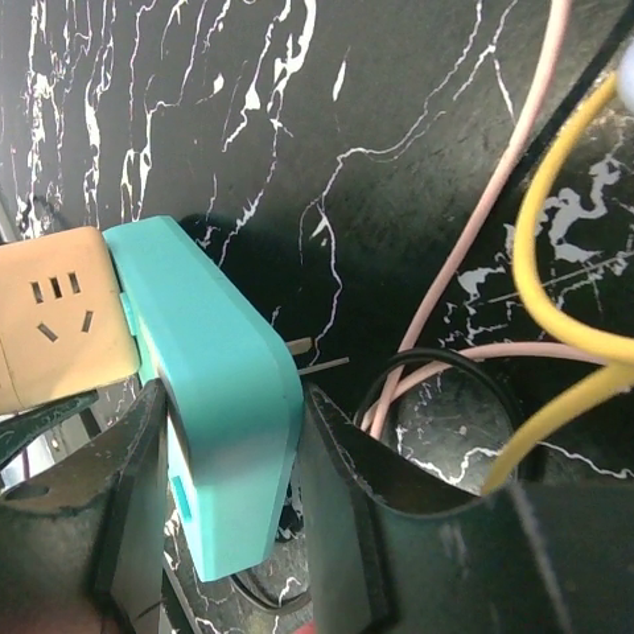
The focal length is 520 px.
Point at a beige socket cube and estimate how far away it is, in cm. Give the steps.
Pixel: (35, 313)
Edges: (13, 243), (57, 398)
Size in the image = √((57 − 13)² + (398 − 243)²) = 161 px
Physical size ≈ 5.6 cm
Distance = focal length × physical size / size in the image = 520 × 5.6 / 161 = 18.1 cm
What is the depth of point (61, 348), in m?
0.176
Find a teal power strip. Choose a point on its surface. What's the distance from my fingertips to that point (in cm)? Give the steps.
Where the fingertips would meet: pixel (238, 390), depth ≈ 14.9 cm
Teal power strip: pixel (226, 366), depth ≈ 12.3 cm
Ahead = object depth − fingertip depth = 12.3 − 14.9 = -2.6 cm
Right of the fingertips ≈ -0.2 cm
Down from the fingertips ≈ -0.9 cm
Distance = √(ahead² + right² + down²) = √((-2.6)² + (-0.2)² + (-0.9)²) = 2.8 cm
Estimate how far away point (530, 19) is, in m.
0.103
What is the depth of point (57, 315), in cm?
17.7
